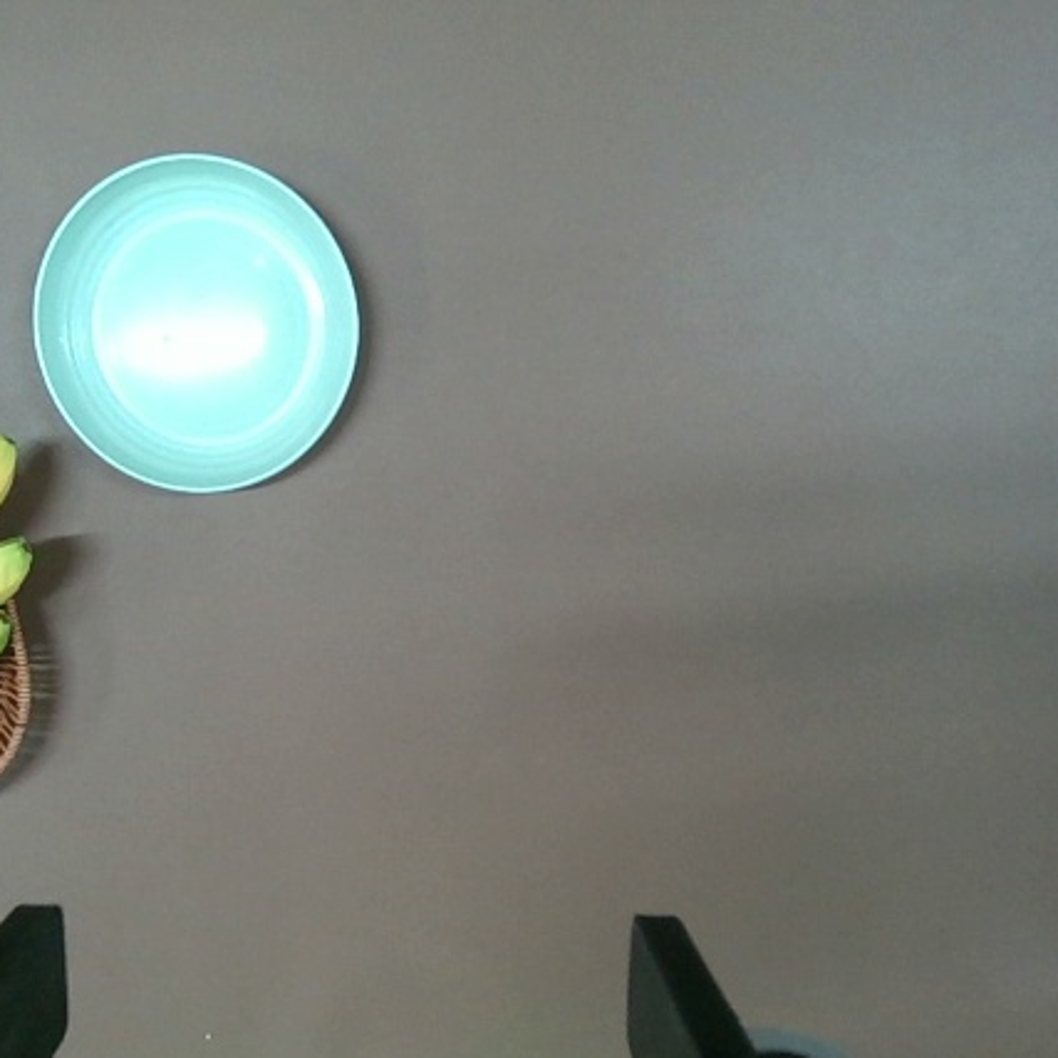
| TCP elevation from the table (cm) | 47.6 |
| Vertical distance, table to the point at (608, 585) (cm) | 0.0 |
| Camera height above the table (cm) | 62.3 |
